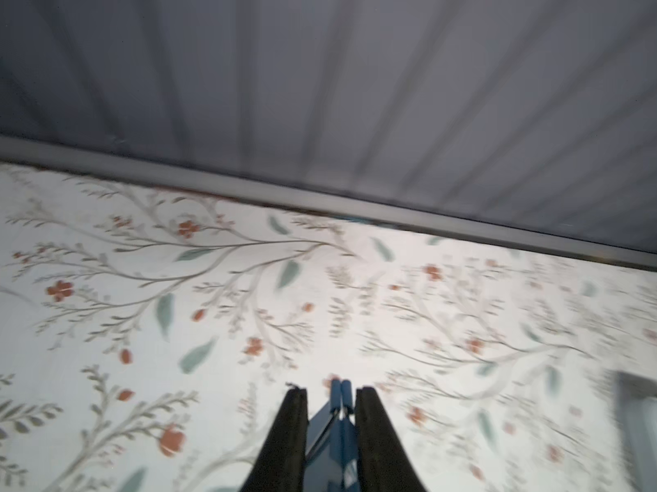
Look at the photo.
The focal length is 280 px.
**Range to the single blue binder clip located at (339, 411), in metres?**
0.081 metres

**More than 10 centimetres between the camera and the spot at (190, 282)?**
yes

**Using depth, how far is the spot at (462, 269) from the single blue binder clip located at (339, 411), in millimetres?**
268 millimetres

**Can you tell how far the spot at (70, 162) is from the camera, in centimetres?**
25.2 centimetres

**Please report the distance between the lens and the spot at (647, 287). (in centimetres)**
38.0 centimetres

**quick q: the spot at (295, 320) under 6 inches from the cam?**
no

